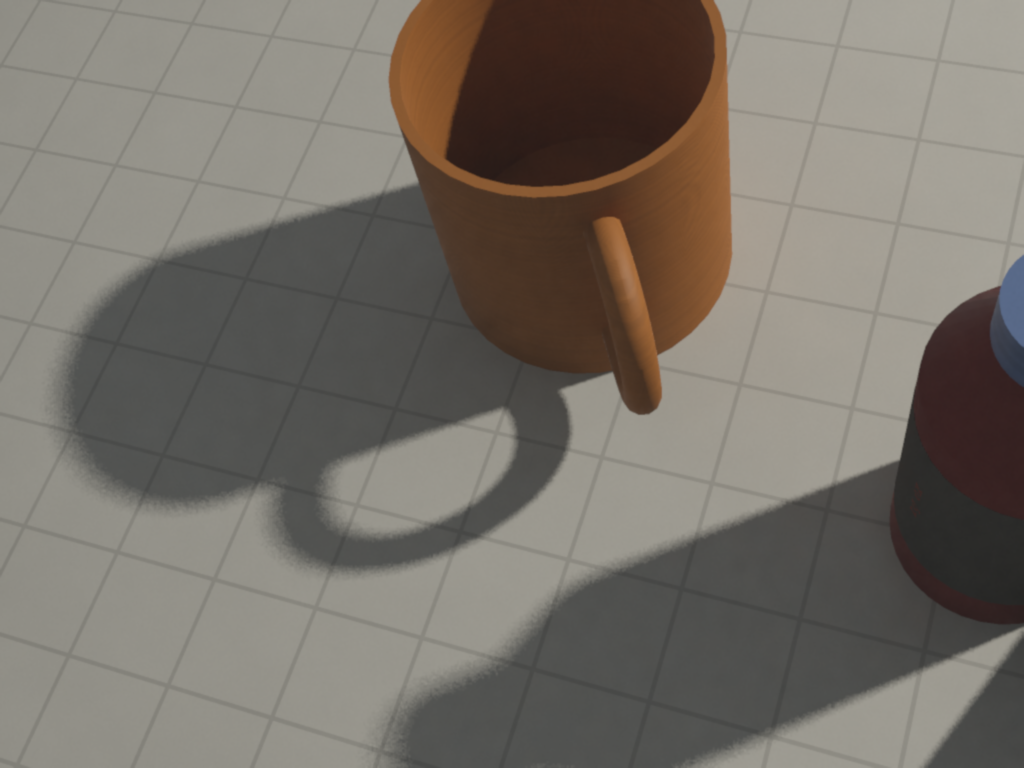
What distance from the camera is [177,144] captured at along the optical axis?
48.2 centimetres

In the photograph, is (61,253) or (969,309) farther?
(61,253)

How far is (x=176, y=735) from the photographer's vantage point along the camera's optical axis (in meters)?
0.383

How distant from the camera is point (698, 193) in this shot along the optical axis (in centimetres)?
36.5

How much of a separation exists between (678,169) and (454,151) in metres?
0.094

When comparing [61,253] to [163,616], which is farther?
[61,253]

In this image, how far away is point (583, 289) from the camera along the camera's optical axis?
376 millimetres

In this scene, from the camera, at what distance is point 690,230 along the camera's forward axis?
14.75 inches

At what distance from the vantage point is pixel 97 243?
18.39 inches

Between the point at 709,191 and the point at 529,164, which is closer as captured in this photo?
the point at 709,191

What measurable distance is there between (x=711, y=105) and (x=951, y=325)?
80mm

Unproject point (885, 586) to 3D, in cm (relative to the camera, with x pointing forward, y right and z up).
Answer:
(37.3, 9.8, -5.3)

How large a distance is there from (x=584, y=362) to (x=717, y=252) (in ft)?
0.162

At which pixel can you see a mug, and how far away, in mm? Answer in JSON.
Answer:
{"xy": [567, 128], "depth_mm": 447}

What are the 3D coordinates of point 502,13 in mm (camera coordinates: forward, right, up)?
(397, -3, 104)

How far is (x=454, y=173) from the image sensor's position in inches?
13.67

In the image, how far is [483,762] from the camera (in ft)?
1.203

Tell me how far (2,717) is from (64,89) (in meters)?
0.226
